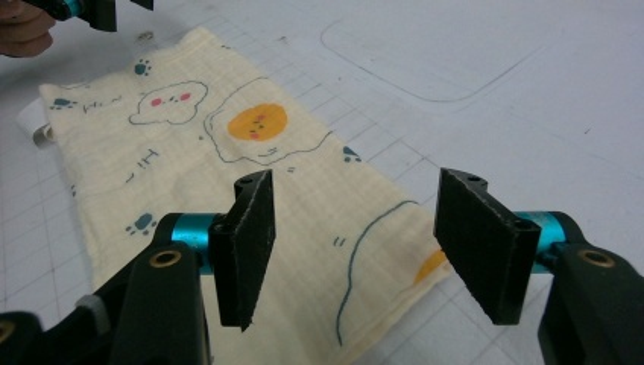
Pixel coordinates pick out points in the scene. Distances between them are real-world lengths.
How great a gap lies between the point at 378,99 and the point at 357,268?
4.55 inches

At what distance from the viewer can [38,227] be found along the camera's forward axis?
0.626 ft

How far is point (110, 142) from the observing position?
0.740ft

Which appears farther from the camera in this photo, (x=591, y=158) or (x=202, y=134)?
(x=202, y=134)

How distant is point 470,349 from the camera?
4.68 inches

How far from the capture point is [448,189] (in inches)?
3.82

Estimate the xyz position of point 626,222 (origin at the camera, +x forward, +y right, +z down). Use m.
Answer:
(0.138, 0.129, 0.017)

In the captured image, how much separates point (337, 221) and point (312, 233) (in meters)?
0.01

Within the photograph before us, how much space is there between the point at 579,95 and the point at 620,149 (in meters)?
0.04

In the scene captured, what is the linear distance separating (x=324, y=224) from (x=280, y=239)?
22 mm

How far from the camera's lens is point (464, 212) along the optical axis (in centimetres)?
8.8

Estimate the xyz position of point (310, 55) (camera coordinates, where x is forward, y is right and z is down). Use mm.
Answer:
(253, -8, -98)

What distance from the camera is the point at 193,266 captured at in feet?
0.21

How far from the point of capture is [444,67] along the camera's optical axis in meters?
0.22

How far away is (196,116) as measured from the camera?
0.737ft

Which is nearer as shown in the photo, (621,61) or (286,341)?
(286,341)

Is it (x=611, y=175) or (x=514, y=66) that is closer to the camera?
(x=611, y=175)

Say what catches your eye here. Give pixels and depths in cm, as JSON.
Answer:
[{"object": "cloth", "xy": [345, 221], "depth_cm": 15.8}]
